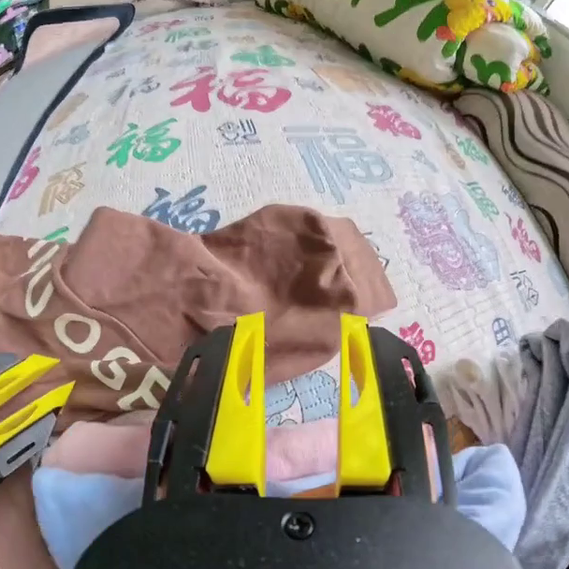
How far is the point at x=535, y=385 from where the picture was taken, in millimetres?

159 mm.

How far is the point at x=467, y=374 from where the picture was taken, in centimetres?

20.5 cm.

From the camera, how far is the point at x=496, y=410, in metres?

0.186 m.

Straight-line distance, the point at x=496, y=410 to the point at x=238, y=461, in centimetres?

26.6 cm.

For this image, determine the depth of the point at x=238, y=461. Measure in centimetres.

5.7 cm.

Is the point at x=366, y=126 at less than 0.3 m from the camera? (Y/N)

N.

